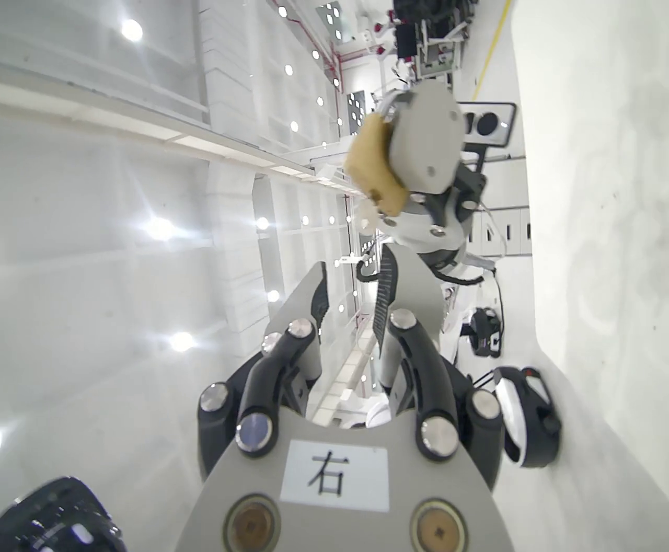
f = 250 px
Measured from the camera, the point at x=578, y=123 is 274 millimeters away.
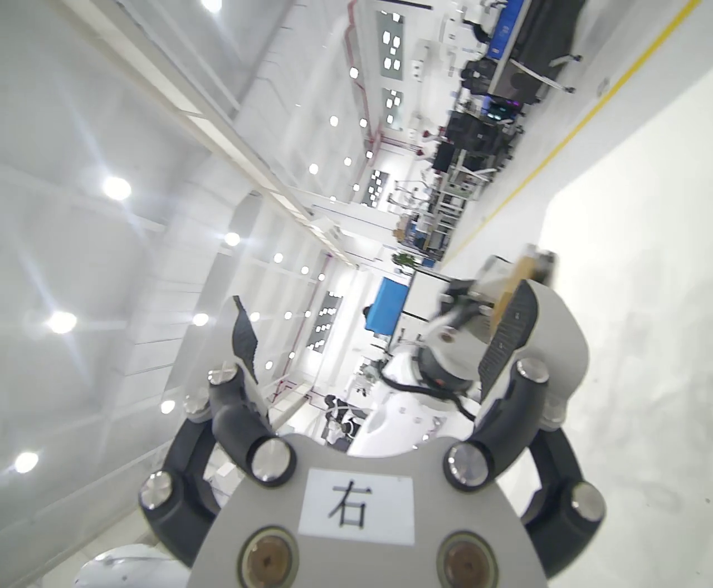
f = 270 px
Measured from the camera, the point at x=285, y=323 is 6562 millimeters away.
